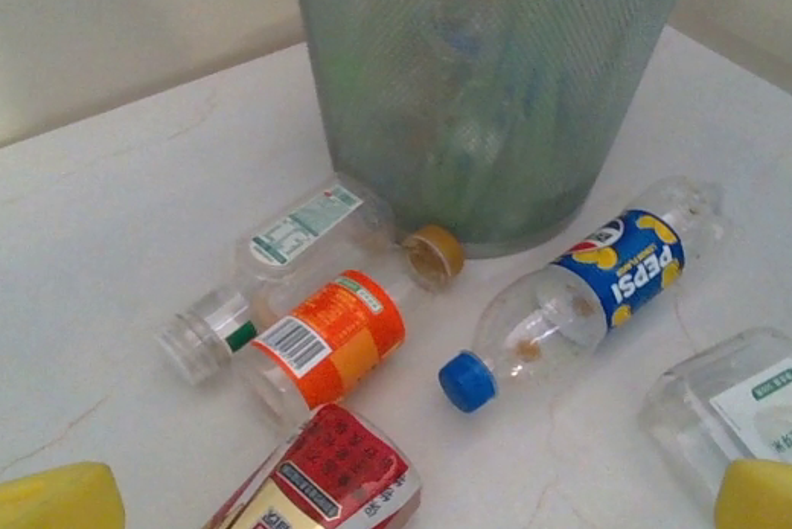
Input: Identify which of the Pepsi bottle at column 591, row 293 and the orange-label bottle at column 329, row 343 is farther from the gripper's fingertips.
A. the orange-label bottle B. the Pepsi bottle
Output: B. the Pepsi bottle
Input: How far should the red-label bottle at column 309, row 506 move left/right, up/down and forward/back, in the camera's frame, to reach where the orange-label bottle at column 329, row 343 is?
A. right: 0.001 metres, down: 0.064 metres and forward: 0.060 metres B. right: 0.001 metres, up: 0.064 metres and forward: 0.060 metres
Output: B. right: 0.001 metres, up: 0.064 metres and forward: 0.060 metres
